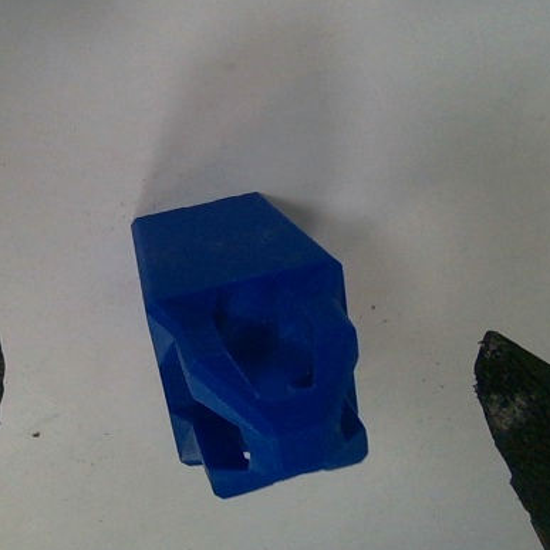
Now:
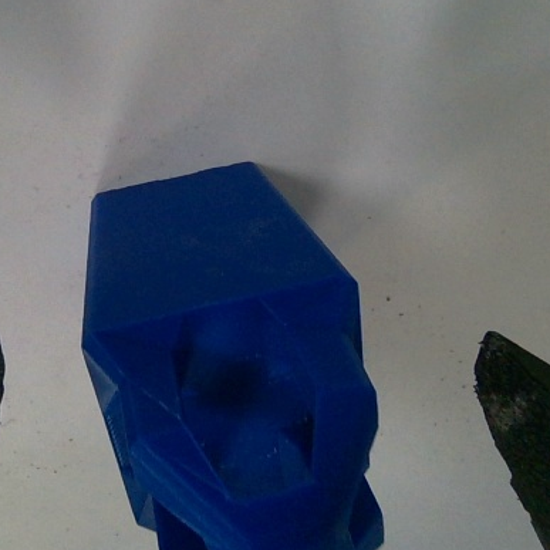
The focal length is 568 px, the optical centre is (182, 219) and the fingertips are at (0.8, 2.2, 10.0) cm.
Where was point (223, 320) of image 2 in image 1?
[247, 292]
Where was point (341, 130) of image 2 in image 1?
[330, 166]
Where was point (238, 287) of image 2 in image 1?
[256, 270]
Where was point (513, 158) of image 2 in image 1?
[470, 188]
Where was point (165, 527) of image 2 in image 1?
[208, 437]
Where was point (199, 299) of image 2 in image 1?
[229, 278]
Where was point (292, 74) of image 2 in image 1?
[289, 123]
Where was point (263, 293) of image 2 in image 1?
[275, 271]
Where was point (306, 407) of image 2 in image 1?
[307, 349]
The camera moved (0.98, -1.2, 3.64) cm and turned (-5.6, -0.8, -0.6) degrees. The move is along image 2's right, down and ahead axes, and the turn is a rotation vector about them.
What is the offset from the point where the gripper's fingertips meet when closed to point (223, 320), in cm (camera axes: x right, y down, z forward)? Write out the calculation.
Same point in image 1: (247, 292)
Lens distortion: small
With the camera's turn undone = (247, 292) rotated by (5.6, 0.8, 0.6) degrees = (254, 237)
Parallax in y = 237 − 320 = -83 px
Pixels from centre = 237 − 219 = 18 px
Depth = (focal length × move down − pixels from centre × move ahead) / parallax = (568 × (-1.2) − 18 × 3.64) / (-83) = (-681.6 − 65.52) / (-83) = -747.12 / (-83) = 9.0 cm
Right of the camera = (x − centre x) × depth / focal length = (223 − 182) × 9.0 / 568 = 0.6 cm
Down from the camera = (y − centre y) × depth / focal length = (320 − 219) × 9.0 / 568 = 1.6 cm
Offset = (right, down, depth) − fingertips = (0.6, 1.6, 9.0) − (0.8, 2.2, 10.0) = (-0.2, -0.6, -1.0) cm
If I closed now, would that point be between the fingertips? maybe
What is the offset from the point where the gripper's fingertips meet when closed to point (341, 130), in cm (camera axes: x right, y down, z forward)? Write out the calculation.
Same point in image 1: (330, 166)
Lens distortion: small
With the camera's turn undone = (330, 166) rotated by (5.6, 0.8, 0.6) degrees = (341, 111)
Parallax in y = 111 − 130 = -19 px
Pixels from centre = 111 − 219 = -108 px
Depth = (focal length × move down − pixels from centre × move ahead) / parallax = (568 × (-1.2) − (-108) × 3.64) / (-19) = (-681.6 − (-393.12)) / (-19) = -288.48 / (-19) = 15.2 cm
Right of the camera = (x − centre x) × depth / focal length = (341 − 182) × 15.2 / 568 = 4.3 cm
Down from the camera = (y − centre y) × depth / focal length = (130 − 219) × 15.2 / 568 = -2.4 cm
Offset = (right, down, depth) − fingertips = (4.3, -2.4, 15.2) − (0.8, 2.2, 10.0) = (3.5, -4.6, 5.2) cm
If I closed now, would that point be between the fingertips? no
